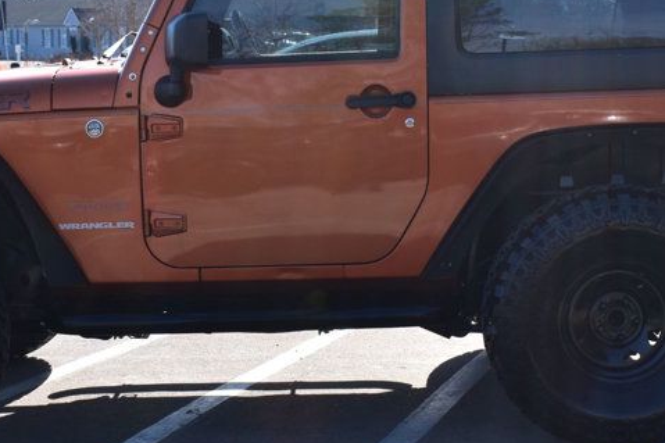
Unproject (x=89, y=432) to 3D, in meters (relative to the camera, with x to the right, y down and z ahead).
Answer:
(-1.06, 0.92, 6.41)

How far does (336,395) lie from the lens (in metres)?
6.98

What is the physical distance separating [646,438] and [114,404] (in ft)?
8.29

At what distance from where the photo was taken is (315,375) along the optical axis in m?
7.42

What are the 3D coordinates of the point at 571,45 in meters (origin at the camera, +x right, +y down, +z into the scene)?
(0.95, -0.70, 5.82)

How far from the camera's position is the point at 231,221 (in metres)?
5.85

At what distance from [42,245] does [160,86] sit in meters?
0.80

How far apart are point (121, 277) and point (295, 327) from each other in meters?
0.73

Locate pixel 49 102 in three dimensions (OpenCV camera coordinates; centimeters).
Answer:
(-112, -47, 583)

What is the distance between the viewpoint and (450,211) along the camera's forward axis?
19.1 ft

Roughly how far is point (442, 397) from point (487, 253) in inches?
38.9

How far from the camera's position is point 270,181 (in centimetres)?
581

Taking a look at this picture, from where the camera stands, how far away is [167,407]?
681cm

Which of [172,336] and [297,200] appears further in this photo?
[172,336]

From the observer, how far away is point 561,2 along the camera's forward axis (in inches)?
230

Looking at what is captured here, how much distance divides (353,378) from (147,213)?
6.18 ft

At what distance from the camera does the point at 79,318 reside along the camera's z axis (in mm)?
5996

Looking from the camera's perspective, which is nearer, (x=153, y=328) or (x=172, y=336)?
(x=153, y=328)

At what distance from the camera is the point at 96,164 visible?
5834 mm

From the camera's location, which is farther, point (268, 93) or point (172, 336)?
point (172, 336)

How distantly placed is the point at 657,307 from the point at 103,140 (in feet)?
7.58
